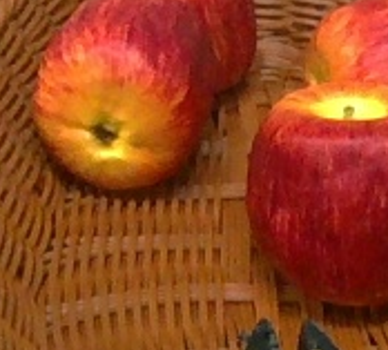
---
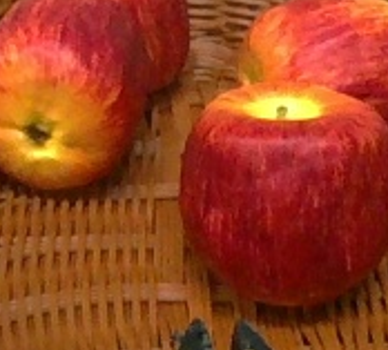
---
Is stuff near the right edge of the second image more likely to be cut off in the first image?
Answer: yes
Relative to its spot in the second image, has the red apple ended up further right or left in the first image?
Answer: right
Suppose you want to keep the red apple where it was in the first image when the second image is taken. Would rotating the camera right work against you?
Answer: yes
